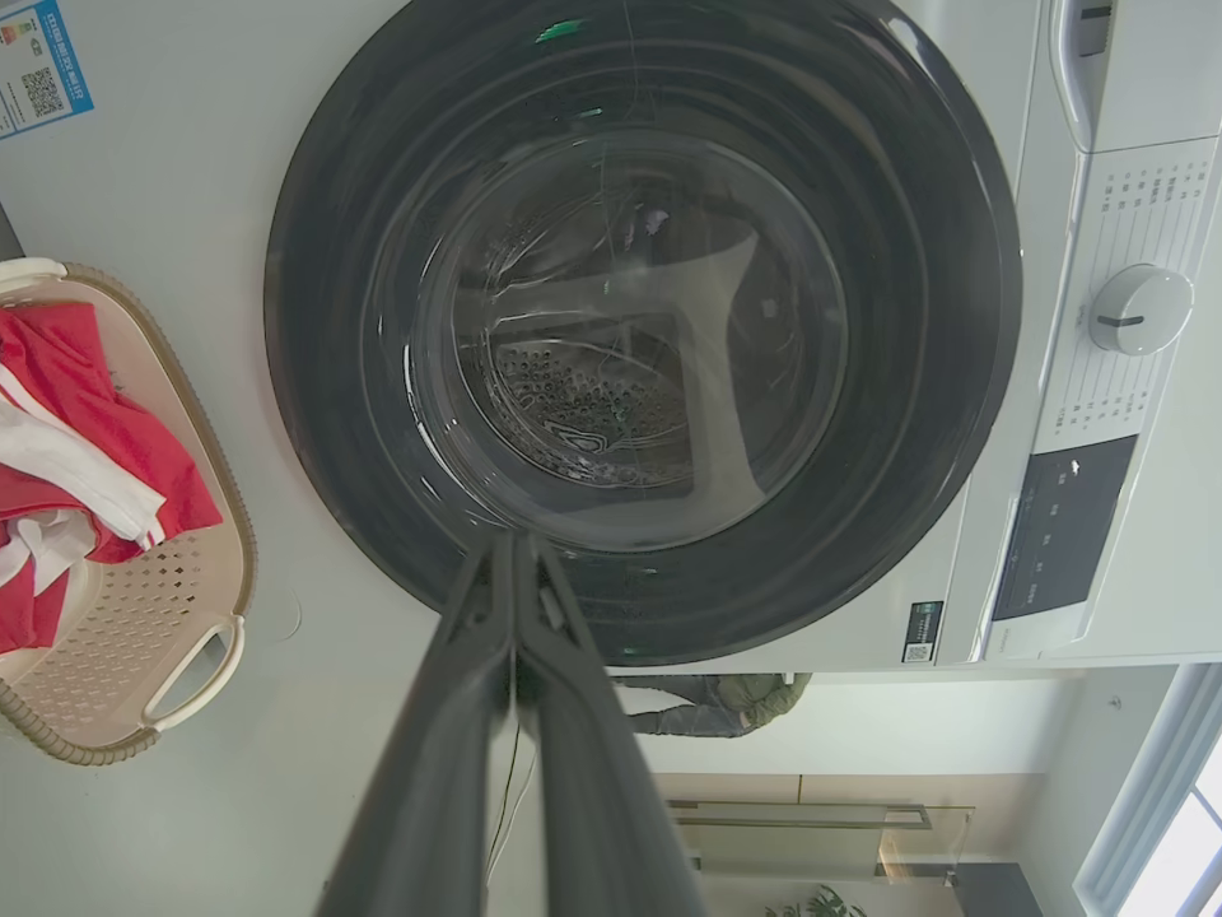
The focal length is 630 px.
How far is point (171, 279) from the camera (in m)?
0.350
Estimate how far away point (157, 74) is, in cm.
29.5
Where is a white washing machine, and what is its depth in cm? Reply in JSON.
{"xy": [214, 167], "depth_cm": 31.8}
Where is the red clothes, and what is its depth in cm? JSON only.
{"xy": [36, 432], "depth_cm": 29.6}
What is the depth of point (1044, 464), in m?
0.349
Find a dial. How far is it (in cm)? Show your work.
Location: (1137, 308)
Edges: (1130, 354), (1151, 265)
Size in the image = √((1151 − 1130)² + (354 − 265)²) = 91 px
Real size ≈ 4.4 cm
Distance from the camera = focal length × real size ÷ size in the image = 630 × 4.4 ÷ 91 = 30.5 cm
